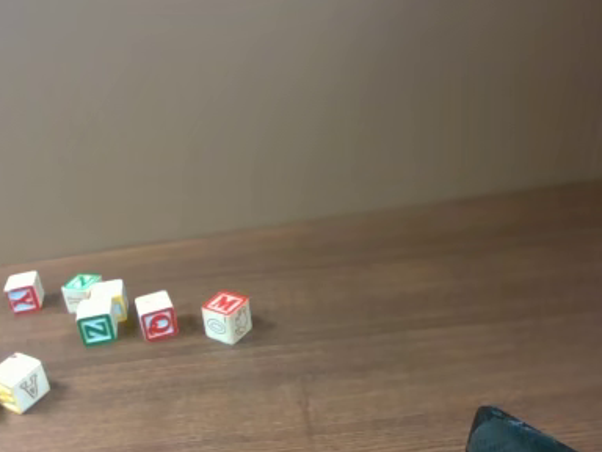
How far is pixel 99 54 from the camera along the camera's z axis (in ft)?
1.728

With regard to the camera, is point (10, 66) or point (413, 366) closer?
point (413, 366)

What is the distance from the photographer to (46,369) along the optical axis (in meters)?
0.401

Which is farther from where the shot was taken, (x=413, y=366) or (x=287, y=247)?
(x=287, y=247)

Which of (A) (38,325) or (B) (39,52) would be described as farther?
(B) (39,52)

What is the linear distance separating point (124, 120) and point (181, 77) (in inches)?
3.15

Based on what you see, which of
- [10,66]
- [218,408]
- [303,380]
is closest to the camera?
[218,408]

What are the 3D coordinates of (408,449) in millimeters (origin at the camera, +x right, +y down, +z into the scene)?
(65, 137, 320)

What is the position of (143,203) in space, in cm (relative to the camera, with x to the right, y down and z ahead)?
(-19.2, -2.8, 60.1)

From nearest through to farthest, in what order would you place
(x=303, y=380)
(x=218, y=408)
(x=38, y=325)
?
(x=218, y=408) → (x=303, y=380) → (x=38, y=325)

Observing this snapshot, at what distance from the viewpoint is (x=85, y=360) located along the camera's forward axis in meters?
0.411

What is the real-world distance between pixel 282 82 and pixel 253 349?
0.310 meters

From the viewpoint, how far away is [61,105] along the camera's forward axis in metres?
0.538

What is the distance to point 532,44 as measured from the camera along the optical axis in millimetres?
625

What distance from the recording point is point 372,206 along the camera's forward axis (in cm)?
66.5

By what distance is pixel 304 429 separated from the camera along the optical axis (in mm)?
337

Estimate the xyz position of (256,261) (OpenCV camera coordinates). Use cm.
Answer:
(-5.1, 3.9, 56.2)

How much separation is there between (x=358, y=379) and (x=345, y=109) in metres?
0.336

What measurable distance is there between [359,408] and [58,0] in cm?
48.3

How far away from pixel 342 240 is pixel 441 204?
0.155 m

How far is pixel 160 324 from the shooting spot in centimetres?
43.0

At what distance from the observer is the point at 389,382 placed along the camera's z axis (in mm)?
377

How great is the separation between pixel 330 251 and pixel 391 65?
22.2 cm
